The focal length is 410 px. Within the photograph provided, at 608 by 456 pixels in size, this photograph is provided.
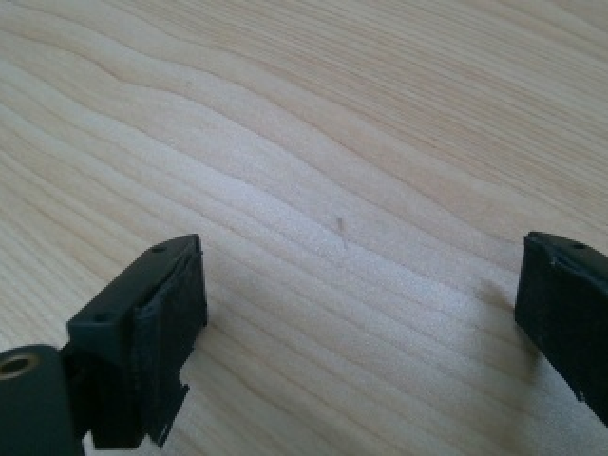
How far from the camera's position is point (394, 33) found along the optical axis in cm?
15.6

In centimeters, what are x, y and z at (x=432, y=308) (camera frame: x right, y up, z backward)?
(3.2, -2.0, -10.2)

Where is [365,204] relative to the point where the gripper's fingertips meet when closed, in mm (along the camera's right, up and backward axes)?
(3, 13, -6)

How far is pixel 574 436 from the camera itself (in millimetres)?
86

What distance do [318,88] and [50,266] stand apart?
0.320ft

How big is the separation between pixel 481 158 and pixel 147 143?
0.104 metres

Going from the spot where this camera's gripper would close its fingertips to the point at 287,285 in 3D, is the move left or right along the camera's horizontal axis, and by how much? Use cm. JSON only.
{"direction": "left", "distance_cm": 1.8}

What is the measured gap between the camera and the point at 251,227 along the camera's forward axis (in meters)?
0.116

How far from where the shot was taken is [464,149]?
0.415 feet

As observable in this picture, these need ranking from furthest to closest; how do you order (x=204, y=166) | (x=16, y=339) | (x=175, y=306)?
(x=204, y=166) > (x=16, y=339) > (x=175, y=306)

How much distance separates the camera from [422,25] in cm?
15.7

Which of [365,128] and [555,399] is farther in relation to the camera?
[365,128]

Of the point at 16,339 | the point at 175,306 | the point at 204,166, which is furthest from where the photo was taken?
the point at 204,166

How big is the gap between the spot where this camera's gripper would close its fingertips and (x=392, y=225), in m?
0.013

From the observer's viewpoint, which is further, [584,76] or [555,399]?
[584,76]

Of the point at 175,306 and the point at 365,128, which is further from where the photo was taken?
the point at 365,128

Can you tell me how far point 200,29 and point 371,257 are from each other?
11.4 cm

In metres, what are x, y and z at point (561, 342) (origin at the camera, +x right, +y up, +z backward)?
(0.047, -0.021, -0.073)

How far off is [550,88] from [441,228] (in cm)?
7.2

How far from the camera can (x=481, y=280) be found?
10.5 cm

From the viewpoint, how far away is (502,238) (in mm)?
111

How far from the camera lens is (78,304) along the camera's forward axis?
0.351ft

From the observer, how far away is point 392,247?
4.36 inches

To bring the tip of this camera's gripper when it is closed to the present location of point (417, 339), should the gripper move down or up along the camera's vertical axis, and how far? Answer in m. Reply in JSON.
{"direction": "down", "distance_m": 0.020}

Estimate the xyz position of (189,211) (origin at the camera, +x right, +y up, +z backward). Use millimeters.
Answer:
(-33, 5, -119)

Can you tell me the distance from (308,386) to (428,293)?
0.038 meters

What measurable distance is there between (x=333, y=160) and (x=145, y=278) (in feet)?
0.237
